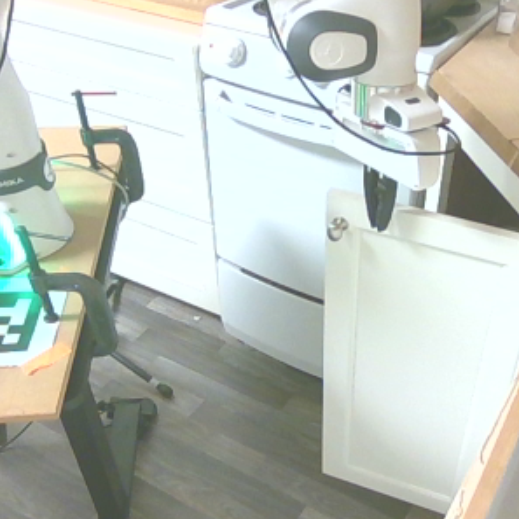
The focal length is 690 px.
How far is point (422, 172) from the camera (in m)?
0.880
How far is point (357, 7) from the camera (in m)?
0.820
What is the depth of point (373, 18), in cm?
82.7
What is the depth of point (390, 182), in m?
0.962
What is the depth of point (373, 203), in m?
0.995
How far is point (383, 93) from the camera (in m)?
0.875
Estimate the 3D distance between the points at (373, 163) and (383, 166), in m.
0.023
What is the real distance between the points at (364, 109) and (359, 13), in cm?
12.4
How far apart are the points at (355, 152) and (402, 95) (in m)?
0.131
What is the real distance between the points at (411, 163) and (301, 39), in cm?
20.7
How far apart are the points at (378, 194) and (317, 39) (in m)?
0.252
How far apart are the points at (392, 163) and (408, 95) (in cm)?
9.2
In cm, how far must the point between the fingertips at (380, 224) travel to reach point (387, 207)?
3.7
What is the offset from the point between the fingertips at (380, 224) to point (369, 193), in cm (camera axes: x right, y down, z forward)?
-1.6, -4.4, -2.2
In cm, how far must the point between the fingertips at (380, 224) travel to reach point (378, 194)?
5.6
